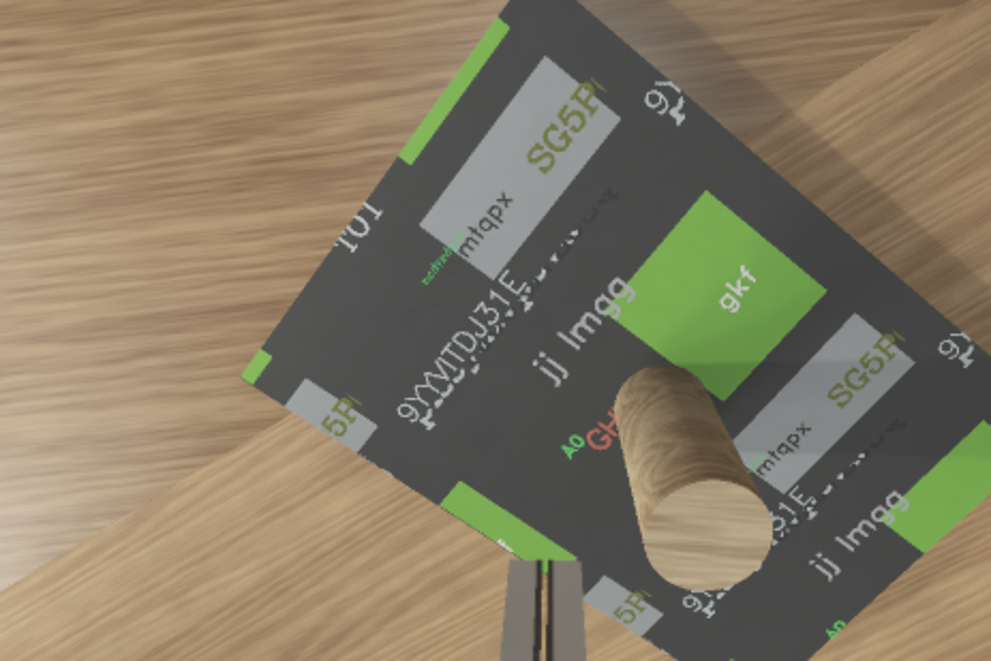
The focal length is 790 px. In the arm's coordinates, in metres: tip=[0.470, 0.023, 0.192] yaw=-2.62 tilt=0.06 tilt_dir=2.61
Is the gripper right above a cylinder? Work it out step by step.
Cylinder: at (690, 482)
Where the gripper would land: (538, 338)
Error right in the image ≈ 0.034 m
Error up in the image ≈ -0.009 m
Image right, in the arm's axes = (cos(yaw), sin(yaw)) = (cos(-2.62), sin(-2.62)) = (-0.867, -0.498)
Image up, in the arm's axes = (-sin(yaw), cos(yaw)) = (0.498, -0.867)
Move = error right * image right + error up * image up = 0.034 * (-0.867, -0.498) + (-0.009) * (0.498, -0.867) = (-0.034, -0.009) m
Goal = tip + move = (0.470, 0.023) + (-0.034, -0.009) = (0.436, 0.014) m
Length of the move = sqrt((-0.034)^2 + (-0.009)^2) = 0.035 m
Lined up (within 0.02 m)? 0.035 >= 0.02, so no
